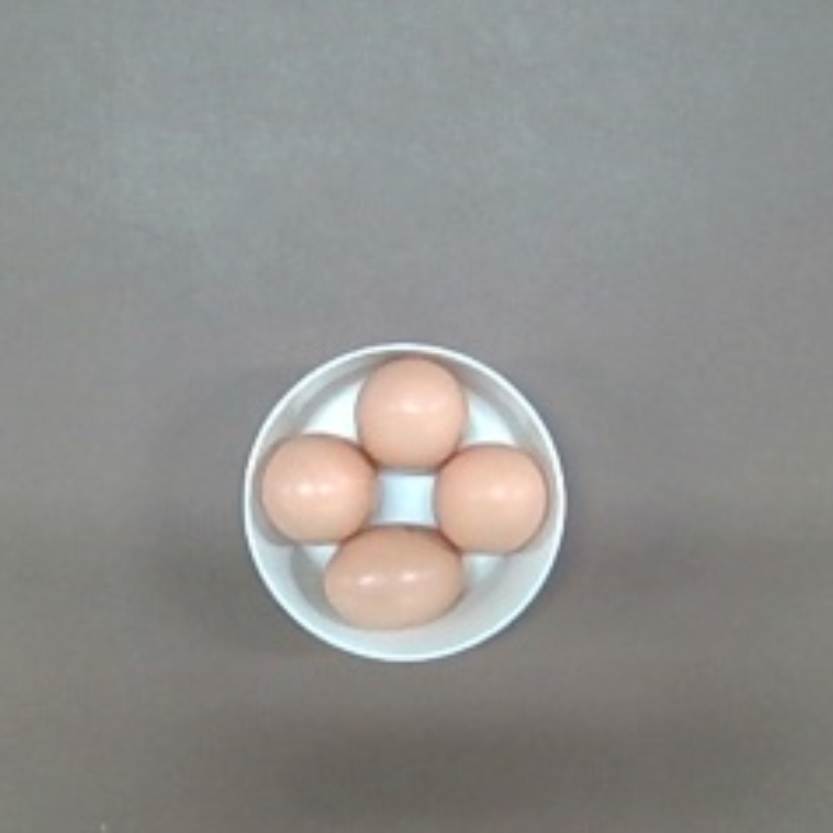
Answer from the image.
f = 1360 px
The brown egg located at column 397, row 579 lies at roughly 51.2 centimeters from the camera.
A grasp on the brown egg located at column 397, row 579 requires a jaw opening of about 5.2 centimeters.
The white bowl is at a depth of 53.1 centimeters.
